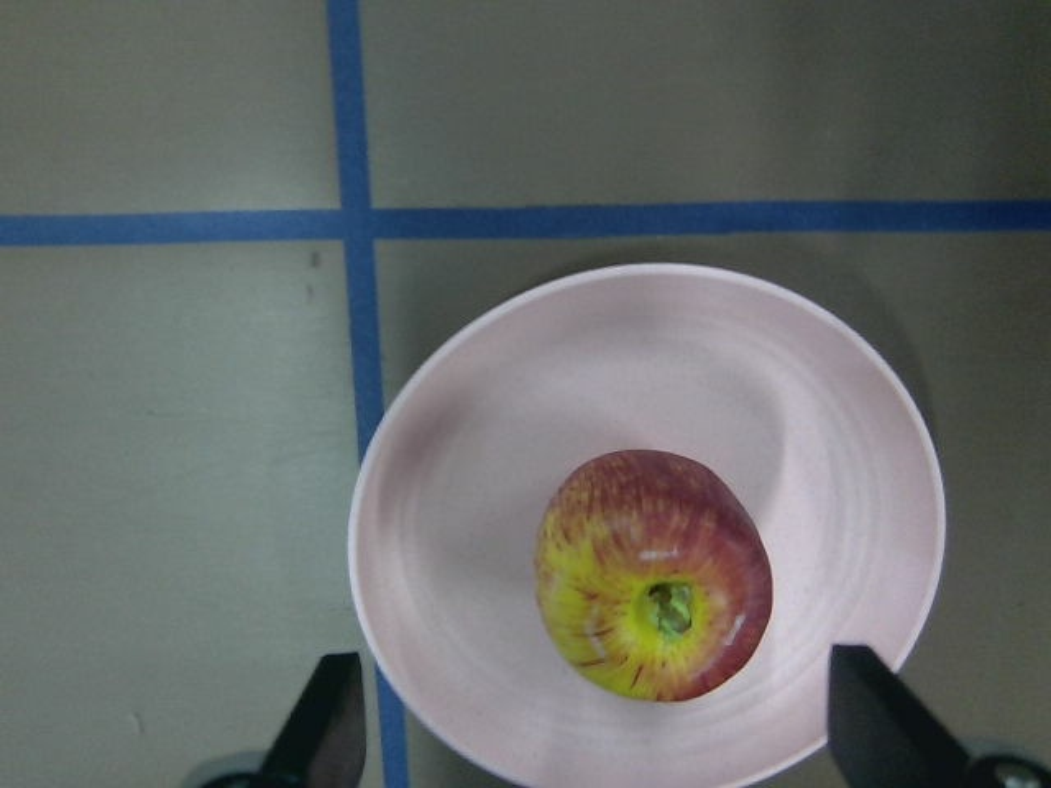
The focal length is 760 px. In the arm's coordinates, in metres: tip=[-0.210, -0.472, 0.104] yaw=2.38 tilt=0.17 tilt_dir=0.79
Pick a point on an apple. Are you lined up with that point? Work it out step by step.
Apple: pixel (654, 581)
Going straight down, the gripper lands at: (575, 551)
Offset right in the image ≈ 0.021 m
Offset up in the image ≈ -0.006 m
Image right, in the arm's axes = (cos(yaw), sin(yaw)) = (cos(2.38), sin(2.38)) = (-0.724, 0.690)
Image up, in the arm's axes = (-sin(yaw), cos(yaw)) = (-0.690, -0.724)
Move = offset right × image right + offset up × image up = 0.021 × (-0.724, 0.690) + (-0.006) × (-0.690, -0.724) = (-0.011, 0.019) m
New position = tip + move = (-0.210, -0.472) + (-0.011, 0.019) = (-0.221, -0.453) m
Distance to move = √((-0.011)² + 0.019²) = 0.022 m
Lined up (within 0.02 m)? 0.022 ≥ 0.02, so no
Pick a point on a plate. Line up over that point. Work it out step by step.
Plate: pixel (710, 365)
Going straight down, the gripper lands at: (575, 551)
Offset right in the image ≈ 0.048 m
Offset up in the image ≈ 0.039 m
Image right, in the arm's axes = (cos(yaw), sin(yaw)) = (cos(2.38), sin(2.38)) = (-0.724, 0.690)
Image up, in the arm's axes = (-sin(yaw), cos(yaw)) = (-0.690, -0.724)
Move = offset right × image right + offset up × image up = 0.048 × (-0.724, 0.690) + 0.039 × (-0.690, -0.724) = (-0.062, 0.005) m
New position = tip + move = (-0.210, -0.472) + (-0.062, 0.005) = (-0.272, -0.467) m
Distance to move = √((-0.062)² + 0.005²) = 0.062 m
Lined up before moving (within 0.02 m)? 0.062 ≥ 0.02, so no
